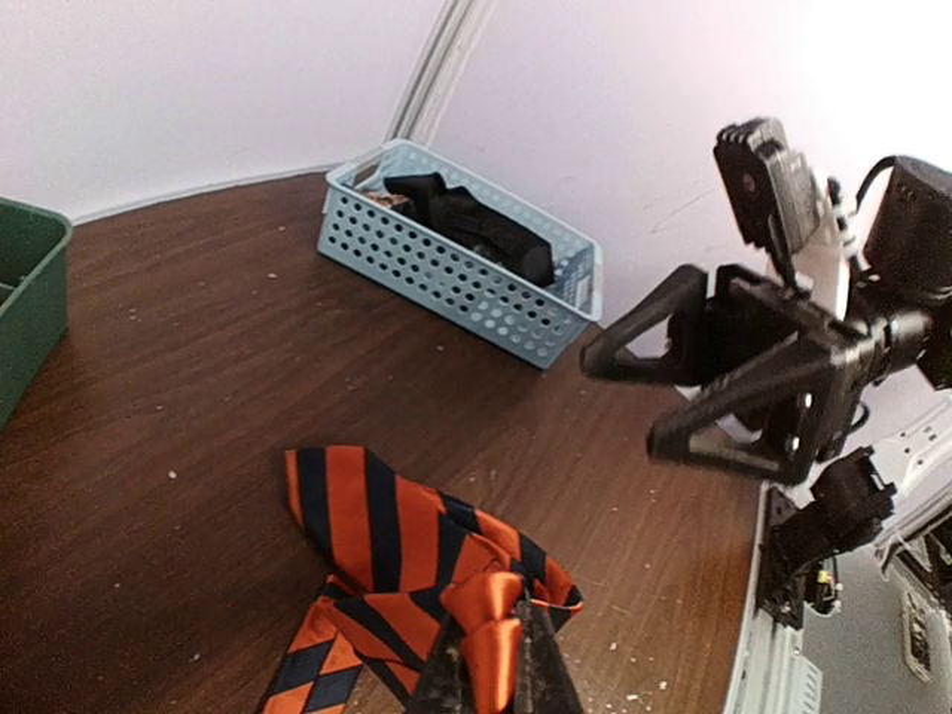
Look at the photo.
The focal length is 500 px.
Is it a move to the right to line the TCP up with the light blue basket at pixel 524,319?
Yes.
From the fingertips, how far forward (along the gripper axis) is the light blue basket at pixel 524,319? Use a full sentence.
The axial distance from the jaws to the light blue basket at pixel 524,319 is 15.3 inches.
